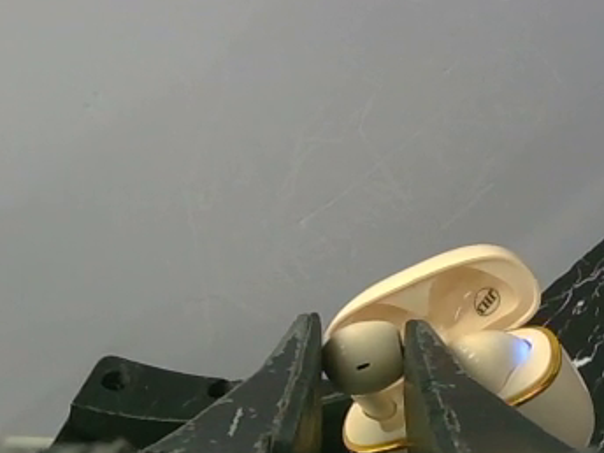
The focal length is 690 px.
| closer to viewer pixel 246,332 vs pixel 144,373 | pixel 144,373 |
| camera distance pixel 492,227 minus pixel 165,139 | 12.2 cm |
| pixel 144,294 depth (from camera) | 63.6 cm |
| camera range to pixel 323,353 | 14.9 cm |
| true distance pixel 492,227 to pixel 323,353 | 61.8 cm |
| distance pixel 144,294 to pixel 165,139 | 14.1 cm |
